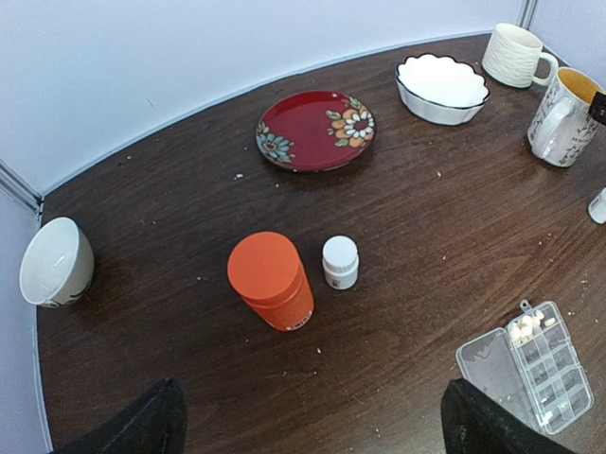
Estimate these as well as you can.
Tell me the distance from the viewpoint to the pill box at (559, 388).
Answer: 22.9 cm.
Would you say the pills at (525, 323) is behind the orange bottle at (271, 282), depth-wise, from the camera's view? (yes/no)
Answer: Yes.
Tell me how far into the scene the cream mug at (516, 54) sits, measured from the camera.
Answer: 38.9 cm.
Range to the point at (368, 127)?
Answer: 39.5 cm.
